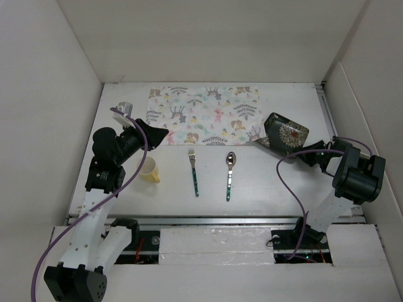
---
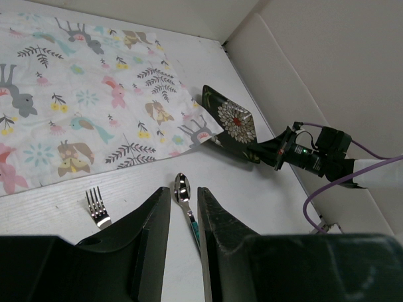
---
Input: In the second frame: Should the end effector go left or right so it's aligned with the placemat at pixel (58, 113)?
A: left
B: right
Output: A: left
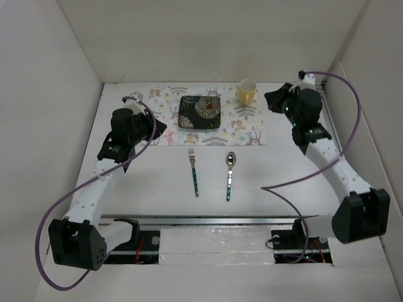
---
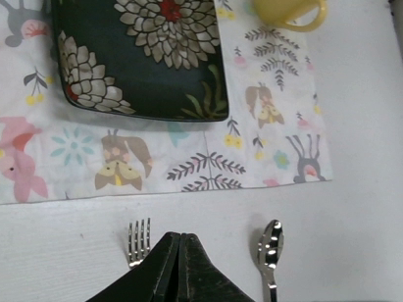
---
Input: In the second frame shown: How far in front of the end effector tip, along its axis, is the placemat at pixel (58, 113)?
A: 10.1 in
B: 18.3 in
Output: A: 10.1 in
